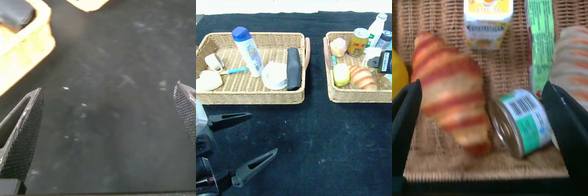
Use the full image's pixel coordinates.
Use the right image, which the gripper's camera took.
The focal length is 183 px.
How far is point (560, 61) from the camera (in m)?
0.183
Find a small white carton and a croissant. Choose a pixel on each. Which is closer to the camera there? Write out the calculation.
Small white carton: at (489, 17), depth ≈ 14.9 cm
Croissant: at (452, 90), depth ≈ 18.3 cm
Depths: 14.9 < 18.3
Answer: small white carton
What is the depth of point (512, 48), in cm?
23.9
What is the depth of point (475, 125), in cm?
18.8
